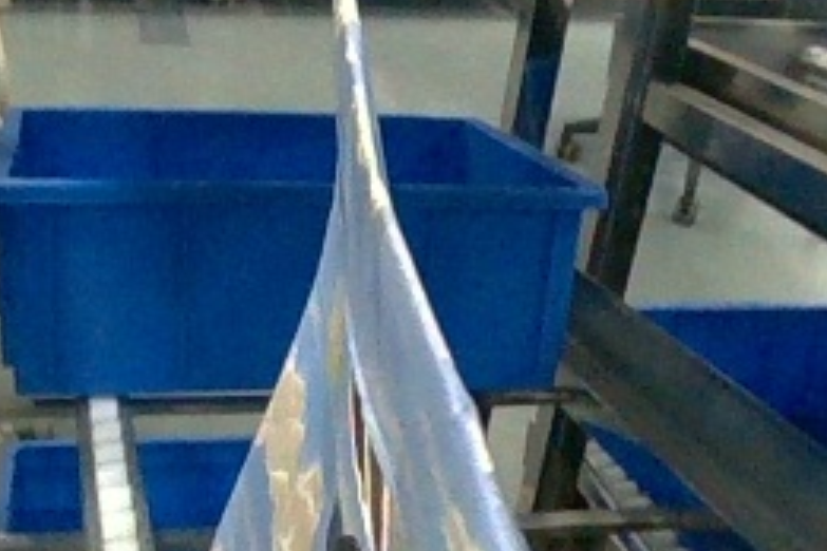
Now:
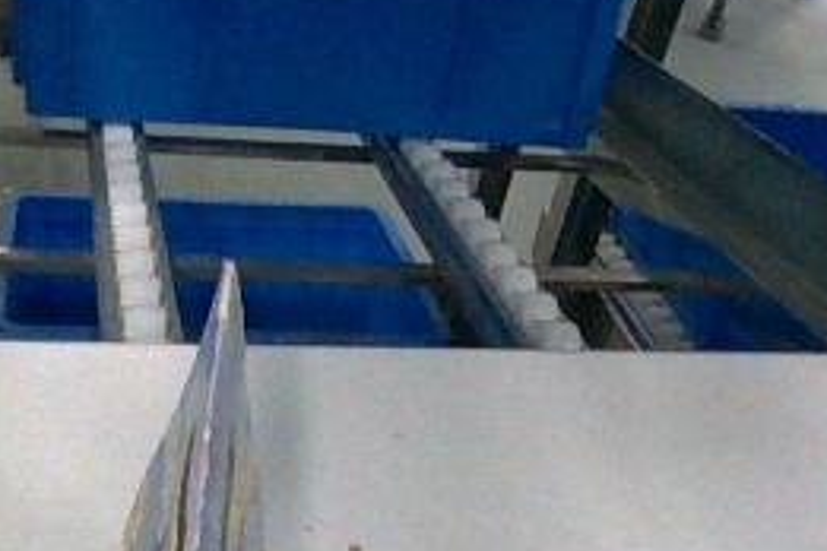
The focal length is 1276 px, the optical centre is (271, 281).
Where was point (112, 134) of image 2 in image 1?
[98, 409]
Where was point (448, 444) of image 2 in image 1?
out of view
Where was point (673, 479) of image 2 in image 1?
out of view
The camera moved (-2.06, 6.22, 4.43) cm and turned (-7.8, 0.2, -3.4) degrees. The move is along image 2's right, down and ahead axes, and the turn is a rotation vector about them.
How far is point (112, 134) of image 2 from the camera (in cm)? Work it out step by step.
Match in image 1: (98, 409)
Lens distortion: small
Without the rotation = (98, 409) rotated by (7.8, -0.2, 3.4) degrees = (92, 224)
Shift in y = 224 - 134 = 90 px
Pixels from centre = 224 - 281 = -57 px
Depth = (focal length * move down - pixels from centre * move ahead) / shift = (1276 * 6.22 - (-57) * 4.43) / 90 = (7936.72 - (-252.51)) / 90 = 8189.23 / 90 = 91.0 cm
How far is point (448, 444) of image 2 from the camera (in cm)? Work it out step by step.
Match in image 1: out of view, so can't triangulate
Estimated depth ≈ 50.4 cm
